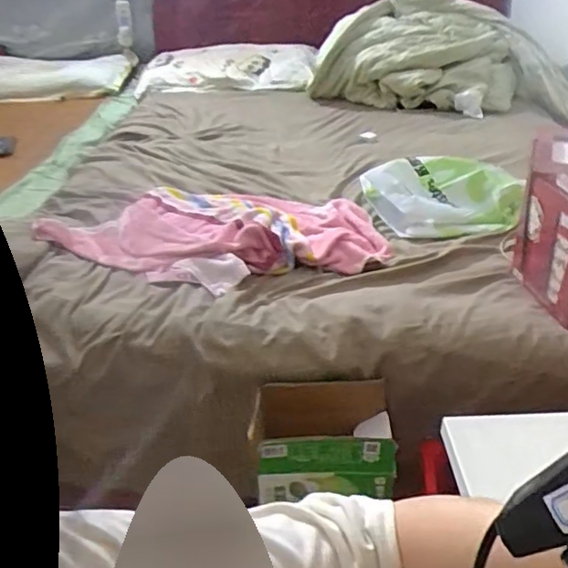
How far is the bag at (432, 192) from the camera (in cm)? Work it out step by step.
Edge pixels: (361, 190), (524, 190)
Real size ≈ 33.9 cm
Apparent size = 524 − 361 = 163 px
Focal length ≈ 570 px
Distance = focal length × real size / apparent size = 570 × 33.9 / 163 = 118.5 cm
